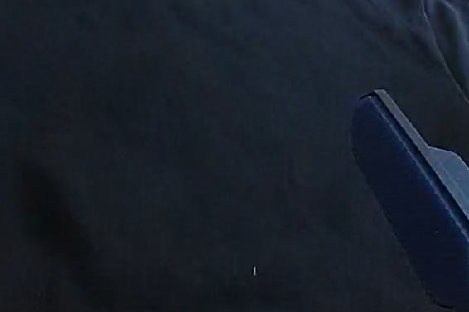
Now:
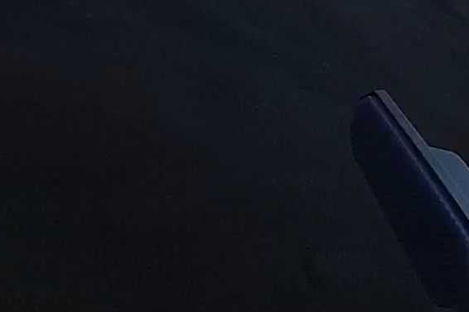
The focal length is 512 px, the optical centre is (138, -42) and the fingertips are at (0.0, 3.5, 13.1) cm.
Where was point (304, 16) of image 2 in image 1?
[295, 50]
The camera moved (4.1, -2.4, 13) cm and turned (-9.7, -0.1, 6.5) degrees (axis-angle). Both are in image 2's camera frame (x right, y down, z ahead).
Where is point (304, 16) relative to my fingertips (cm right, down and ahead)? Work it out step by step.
In image 1: (295, 50)
Lens distortion: too large to triangulate
Depth by eye ≈ 15.9 cm
Right of the camera ≈ 5.4 cm
Down from the camera ≈ 1.9 cm
Offset = (right, down, depth) - fingertips = (5.4, 1.9, 15.9) - (0.0, 3.5, 13.1) = (5.4, -1.6, 2.8) cm
Between the fingers? no
